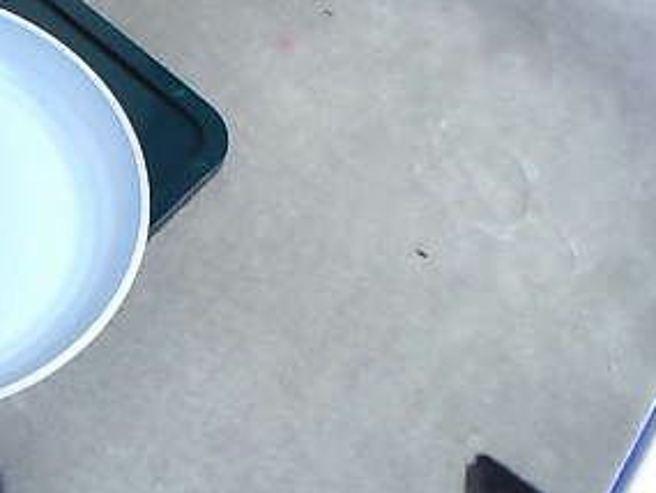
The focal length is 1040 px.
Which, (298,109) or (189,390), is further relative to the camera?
(298,109)

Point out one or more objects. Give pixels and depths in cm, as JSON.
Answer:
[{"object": "plate", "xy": [24, 203], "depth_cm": 44.4}]

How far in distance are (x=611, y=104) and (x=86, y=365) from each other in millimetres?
345

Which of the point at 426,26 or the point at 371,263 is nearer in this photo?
the point at 371,263

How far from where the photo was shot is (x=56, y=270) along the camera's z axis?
0.433 metres

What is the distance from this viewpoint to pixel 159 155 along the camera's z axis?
1.585 ft

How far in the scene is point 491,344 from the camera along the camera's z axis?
499mm

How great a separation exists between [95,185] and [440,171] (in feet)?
0.605

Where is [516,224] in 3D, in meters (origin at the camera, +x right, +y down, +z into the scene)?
(0.095, -0.011, 0.542)

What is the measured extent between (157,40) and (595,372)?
0.882 ft

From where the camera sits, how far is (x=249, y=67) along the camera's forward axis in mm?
535

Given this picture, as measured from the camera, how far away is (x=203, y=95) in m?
0.516

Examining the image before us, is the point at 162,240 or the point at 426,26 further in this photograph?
the point at 426,26

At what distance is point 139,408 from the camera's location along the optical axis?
42.2 cm

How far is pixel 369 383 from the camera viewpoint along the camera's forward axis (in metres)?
0.466

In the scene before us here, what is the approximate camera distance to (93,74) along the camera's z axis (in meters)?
0.453

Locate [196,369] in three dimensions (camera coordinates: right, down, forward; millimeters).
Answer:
(-56, 52, 440)

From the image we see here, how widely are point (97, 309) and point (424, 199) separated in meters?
0.190
